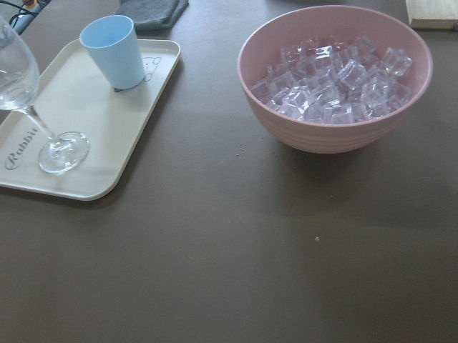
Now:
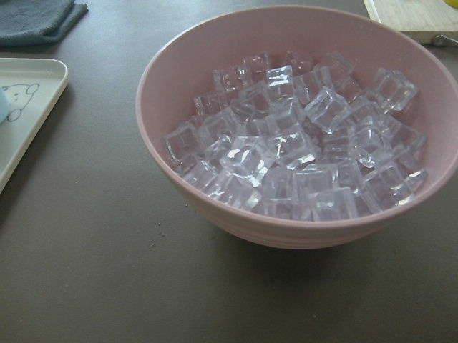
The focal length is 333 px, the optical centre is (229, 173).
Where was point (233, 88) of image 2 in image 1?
[293, 60]
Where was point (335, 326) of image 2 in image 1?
[344, 201]
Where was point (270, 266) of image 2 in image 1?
[308, 169]
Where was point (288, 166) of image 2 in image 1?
[322, 106]
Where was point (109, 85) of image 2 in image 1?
[206, 58]
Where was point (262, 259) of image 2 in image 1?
[303, 166]
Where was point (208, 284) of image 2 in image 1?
[269, 177]
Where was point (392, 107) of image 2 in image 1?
[396, 73]
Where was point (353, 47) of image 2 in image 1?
[375, 33]
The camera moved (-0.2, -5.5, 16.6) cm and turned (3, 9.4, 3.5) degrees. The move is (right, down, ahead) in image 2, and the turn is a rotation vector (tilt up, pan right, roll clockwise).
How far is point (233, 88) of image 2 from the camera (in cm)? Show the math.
Same point in image 1: (293, 60)
Lens distortion: small
Without the rotation = (293, 60) rotated by (-3, -9.4, -3.5) degrees = (231, 79)
Parallax in y = 79 − 88 = -9 px, too small to triangulate
Depth by eye ≈ 27.1 cm
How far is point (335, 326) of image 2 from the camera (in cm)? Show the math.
Same point in image 1: (344, 201)
Lens distortion: small
Without the rotation = (344, 201) rotated by (-3, -9.4, -3.5) degrees = (288, 212)
Parallax in y = 212 − 326 = -114 px
Pixels from centre = 212 − 173 = 39 px
Depth = (focal length × move down − pixels from centre × move ahead) ÷ parallax = (333 × (-5.5) − 39 × 16.6) ÷ (-114) = (-1831.5 − 647.4) ÷ (-114) = -2478.9 ÷ (-114) = 21.7 cm
